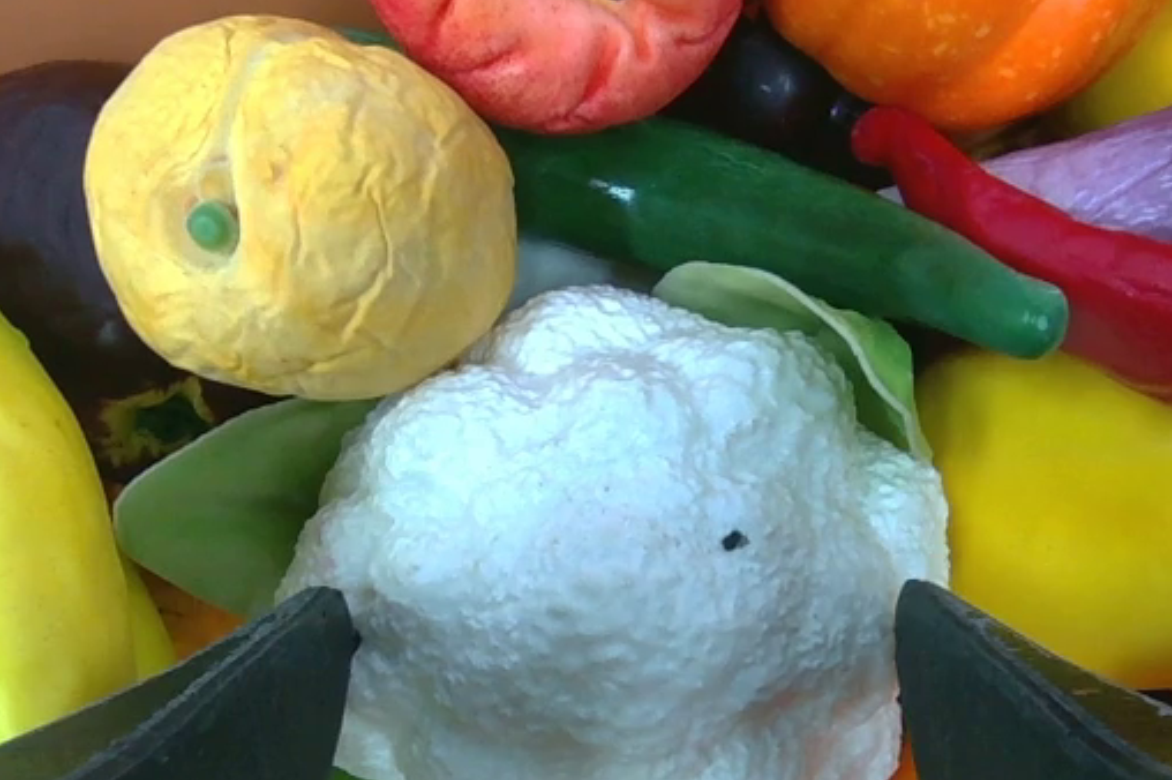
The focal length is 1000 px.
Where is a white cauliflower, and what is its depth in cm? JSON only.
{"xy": [619, 624], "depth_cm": 14.3}
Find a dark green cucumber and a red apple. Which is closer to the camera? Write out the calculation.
Dark green cucumber: at (771, 208), depth ~ 16.7 cm
Red apple: at (550, 1), depth ~ 14.4 cm
Comparison: 14.4 < 16.7
Closer: red apple
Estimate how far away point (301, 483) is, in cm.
17.0
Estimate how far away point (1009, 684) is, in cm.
10.5
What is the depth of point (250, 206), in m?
0.130
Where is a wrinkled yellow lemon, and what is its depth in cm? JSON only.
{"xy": [296, 197], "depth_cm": 13.1}
